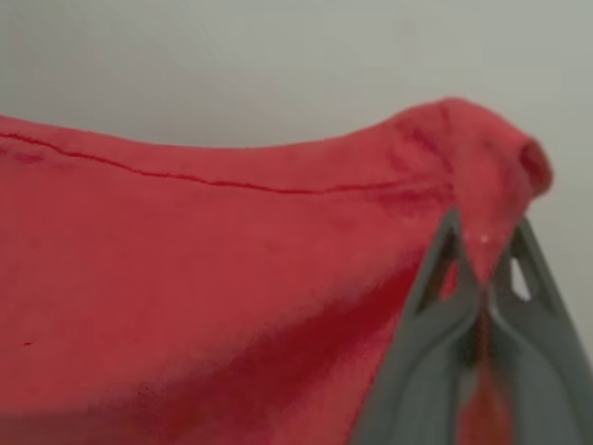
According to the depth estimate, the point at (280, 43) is 30.0 centimetres from the camera.
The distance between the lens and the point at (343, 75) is 29.0 centimetres.
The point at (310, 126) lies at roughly 31.1 centimetres from the camera.
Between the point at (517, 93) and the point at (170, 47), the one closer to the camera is the point at (517, 93).
